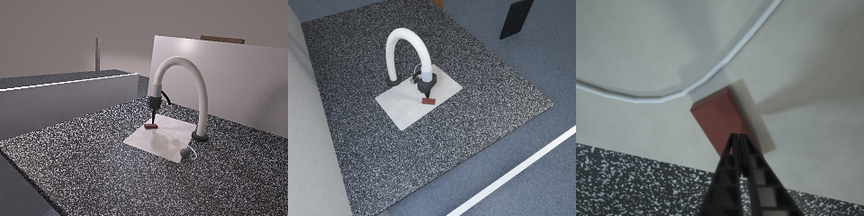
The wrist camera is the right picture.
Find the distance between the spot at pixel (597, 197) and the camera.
roughly 18.1 cm
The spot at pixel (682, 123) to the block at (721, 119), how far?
roughly 4.0 cm
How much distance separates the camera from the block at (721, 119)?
roughly 12.3 cm
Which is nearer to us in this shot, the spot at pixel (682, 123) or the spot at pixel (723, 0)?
the spot at pixel (723, 0)
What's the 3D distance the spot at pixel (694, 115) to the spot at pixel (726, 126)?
roughly 2.5 cm
